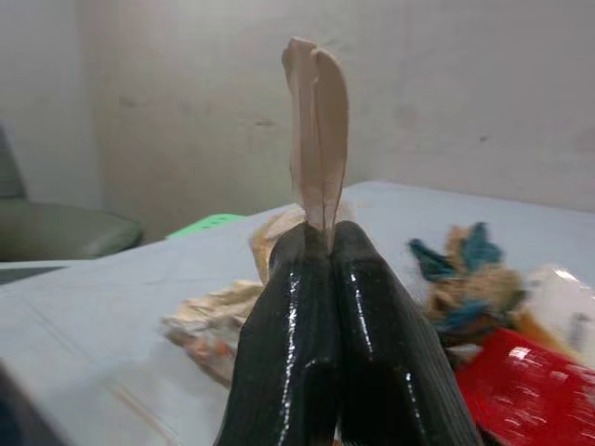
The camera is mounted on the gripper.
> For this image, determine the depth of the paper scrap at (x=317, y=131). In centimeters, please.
8.4 centimeters
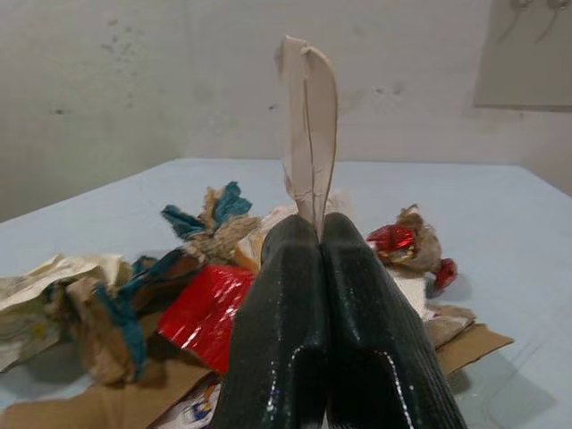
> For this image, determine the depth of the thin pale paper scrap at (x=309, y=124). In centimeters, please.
8.9 centimeters
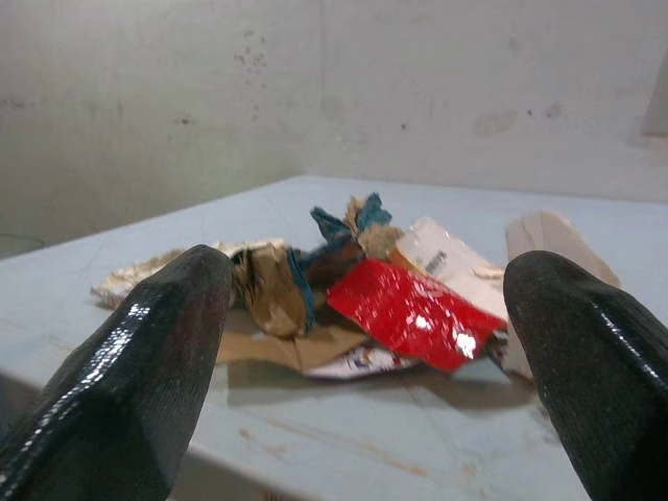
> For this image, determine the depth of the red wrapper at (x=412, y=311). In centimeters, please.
28.1 centimeters
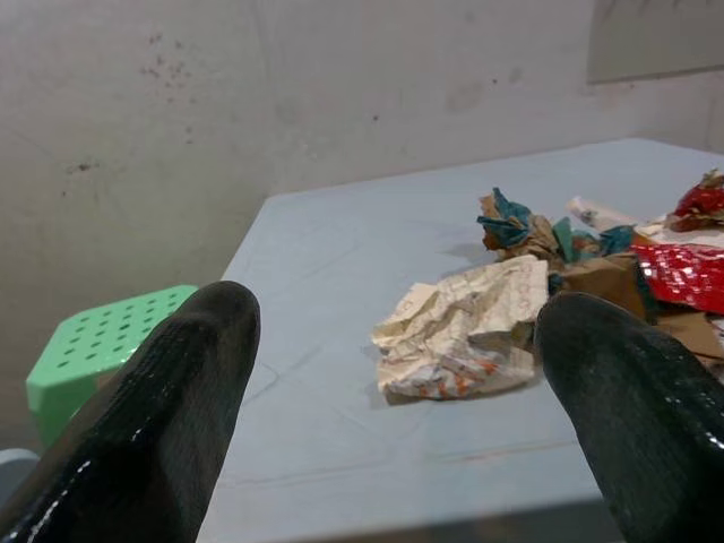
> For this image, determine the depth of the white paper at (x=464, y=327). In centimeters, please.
29.8 centimeters
